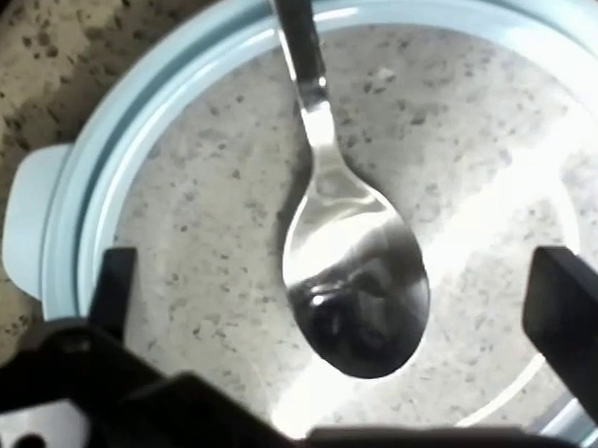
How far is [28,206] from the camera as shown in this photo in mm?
188

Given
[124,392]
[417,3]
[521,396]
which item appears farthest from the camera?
[521,396]

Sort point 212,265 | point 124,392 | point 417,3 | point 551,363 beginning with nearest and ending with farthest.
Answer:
point 124,392, point 551,363, point 417,3, point 212,265

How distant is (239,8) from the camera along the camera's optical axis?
0.180 m

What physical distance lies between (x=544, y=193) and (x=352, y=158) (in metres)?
0.056

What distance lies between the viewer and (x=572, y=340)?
0.498 feet

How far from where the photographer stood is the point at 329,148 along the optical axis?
0.201m

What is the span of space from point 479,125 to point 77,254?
0.118m

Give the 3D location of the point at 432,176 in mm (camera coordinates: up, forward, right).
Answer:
(14, 210, 37)

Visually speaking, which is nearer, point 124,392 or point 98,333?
point 124,392

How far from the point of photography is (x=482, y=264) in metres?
0.223

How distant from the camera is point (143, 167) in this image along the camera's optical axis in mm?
195

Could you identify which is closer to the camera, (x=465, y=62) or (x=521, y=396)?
(x=465, y=62)

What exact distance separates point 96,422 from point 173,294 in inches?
4.63

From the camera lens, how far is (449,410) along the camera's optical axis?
241mm

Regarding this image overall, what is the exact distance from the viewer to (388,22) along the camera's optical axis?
188 mm

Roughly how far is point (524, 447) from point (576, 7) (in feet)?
0.421

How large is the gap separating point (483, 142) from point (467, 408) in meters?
0.089

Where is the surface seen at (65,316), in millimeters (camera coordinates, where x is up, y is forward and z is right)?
(-27, 201, -67)

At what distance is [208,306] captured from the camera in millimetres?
217

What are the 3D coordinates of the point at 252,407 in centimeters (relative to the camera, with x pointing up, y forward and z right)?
(-5.9, 23.2, -1.5)

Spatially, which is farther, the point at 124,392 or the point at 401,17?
the point at 401,17

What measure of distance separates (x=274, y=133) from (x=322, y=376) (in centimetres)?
8.1
